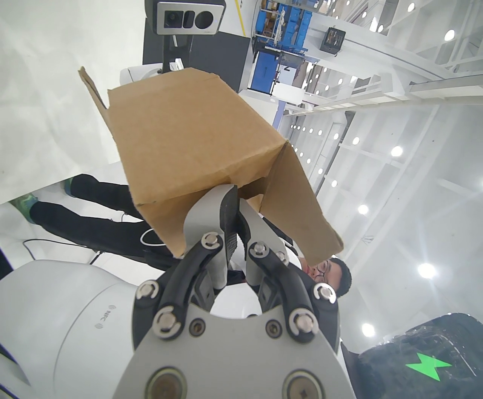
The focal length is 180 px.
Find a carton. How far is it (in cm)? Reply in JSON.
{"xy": [180, 143], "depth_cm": 12.1}
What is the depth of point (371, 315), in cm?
317.9
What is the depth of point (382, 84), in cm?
480.0
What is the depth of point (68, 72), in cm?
32.8
